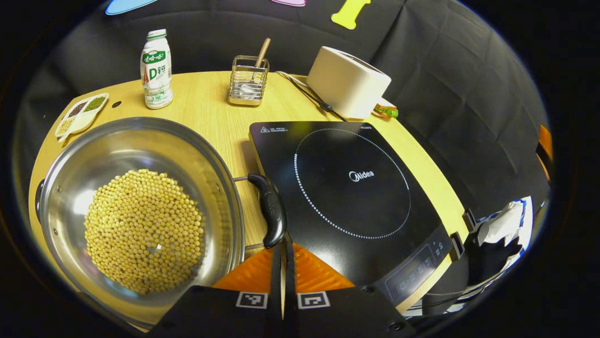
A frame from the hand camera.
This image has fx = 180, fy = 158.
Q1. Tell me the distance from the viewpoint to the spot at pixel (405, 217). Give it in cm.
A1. 21.7

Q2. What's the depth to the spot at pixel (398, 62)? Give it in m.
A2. 0.681

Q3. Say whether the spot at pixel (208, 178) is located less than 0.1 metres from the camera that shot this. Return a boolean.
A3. false

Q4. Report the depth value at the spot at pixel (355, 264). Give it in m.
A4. 0.157

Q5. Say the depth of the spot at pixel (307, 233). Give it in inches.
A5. 6.5

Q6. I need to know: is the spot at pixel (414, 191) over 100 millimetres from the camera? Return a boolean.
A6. true

